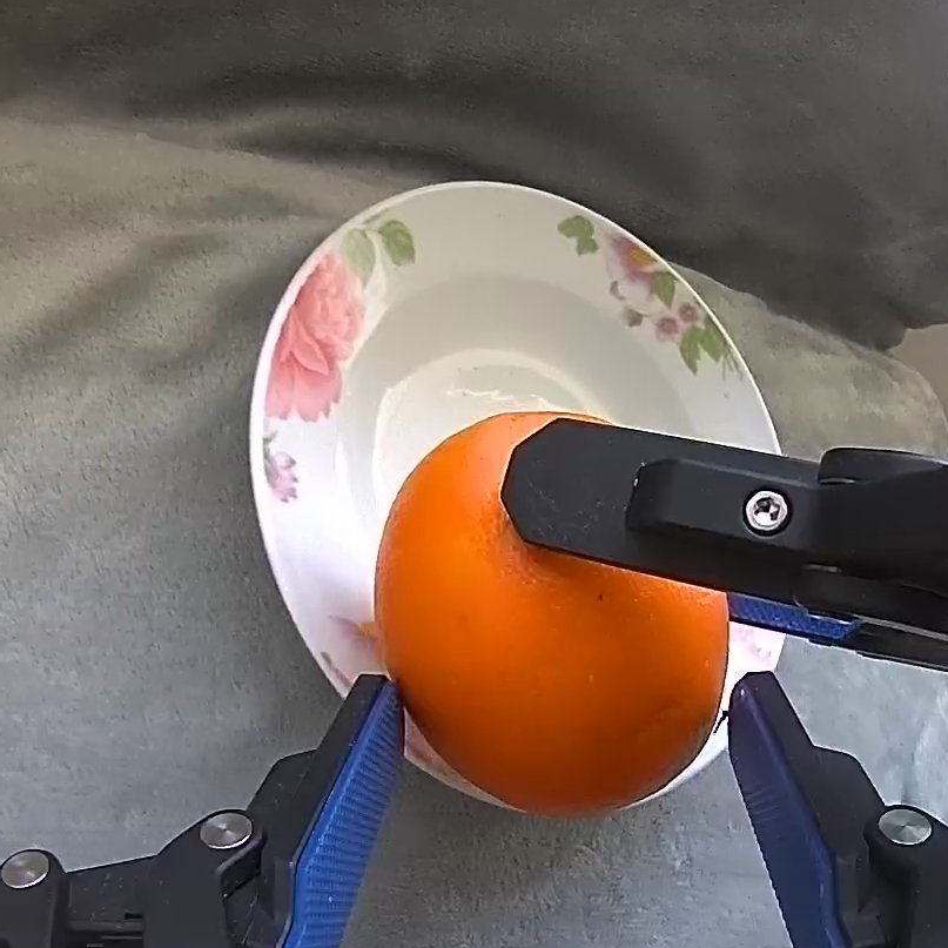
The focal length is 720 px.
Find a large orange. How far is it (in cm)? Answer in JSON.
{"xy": [567, 683], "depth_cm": 9.9}
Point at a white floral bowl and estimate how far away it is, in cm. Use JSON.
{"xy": [456, 306], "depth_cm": 20.1}
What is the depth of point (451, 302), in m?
0.199
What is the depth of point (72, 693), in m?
0.127
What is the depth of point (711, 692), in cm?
10.8
